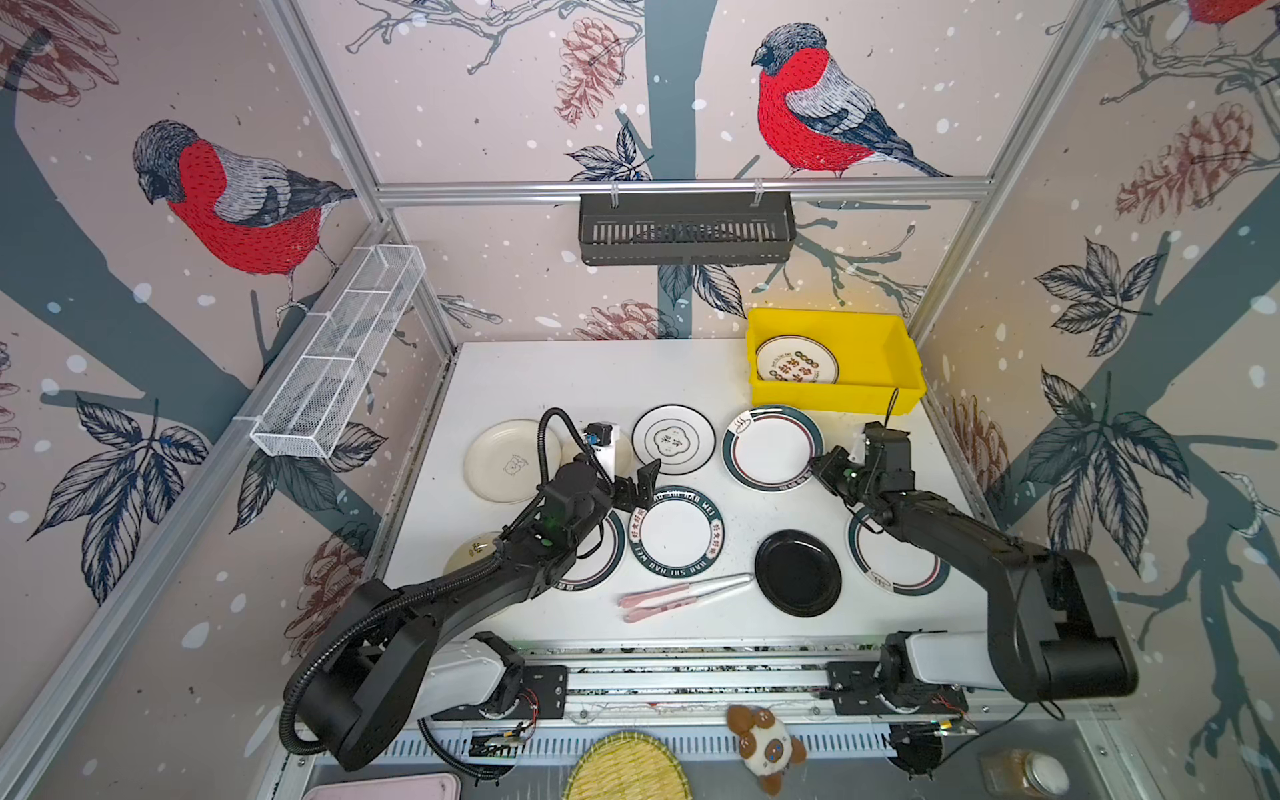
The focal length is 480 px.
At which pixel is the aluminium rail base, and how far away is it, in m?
(686, 693), 0.754 m
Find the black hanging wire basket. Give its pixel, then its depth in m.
(616, 235), 0.967 m
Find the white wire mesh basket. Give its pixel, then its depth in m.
(341, 341), 0.822 m
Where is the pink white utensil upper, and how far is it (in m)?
(626, 601), 0.821 m
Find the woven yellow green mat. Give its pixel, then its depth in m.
(621, 758), 0.681 m
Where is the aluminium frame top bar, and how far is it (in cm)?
(575, 197), 94.4 cm
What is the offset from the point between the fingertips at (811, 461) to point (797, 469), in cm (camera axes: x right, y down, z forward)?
-2.2, 1.9, 1.3
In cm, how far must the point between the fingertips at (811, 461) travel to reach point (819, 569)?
19.6
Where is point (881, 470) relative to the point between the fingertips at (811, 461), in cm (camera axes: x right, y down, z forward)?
3.4, -2.0, -21.9
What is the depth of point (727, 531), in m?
0.909
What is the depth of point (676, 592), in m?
0.835
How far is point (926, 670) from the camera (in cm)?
61.6
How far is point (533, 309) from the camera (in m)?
1.224
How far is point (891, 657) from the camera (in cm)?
66.7
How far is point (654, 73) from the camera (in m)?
0.846
